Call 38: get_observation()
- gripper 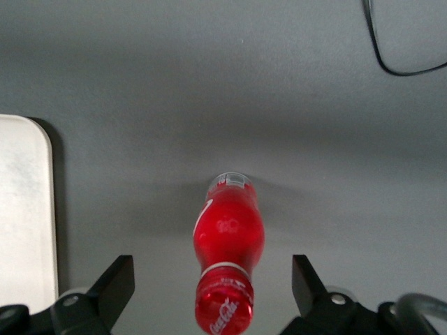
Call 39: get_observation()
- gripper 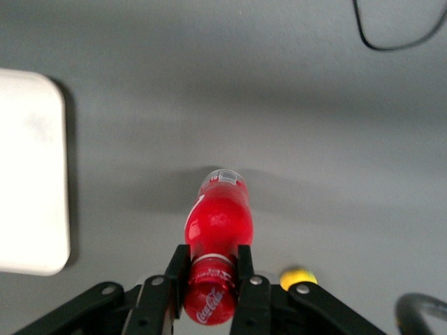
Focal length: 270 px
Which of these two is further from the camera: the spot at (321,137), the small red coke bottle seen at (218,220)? the spot at (321,137)
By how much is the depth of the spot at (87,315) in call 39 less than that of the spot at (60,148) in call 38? 19.7 centimeters
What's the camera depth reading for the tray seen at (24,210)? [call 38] 29.9 centimeters
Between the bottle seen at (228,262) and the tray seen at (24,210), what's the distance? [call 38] 28.2 centimeters
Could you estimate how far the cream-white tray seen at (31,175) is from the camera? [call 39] 34.1 centimeters
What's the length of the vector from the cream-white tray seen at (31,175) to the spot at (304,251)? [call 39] 37.1 centimeters
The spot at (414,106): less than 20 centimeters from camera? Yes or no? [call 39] no
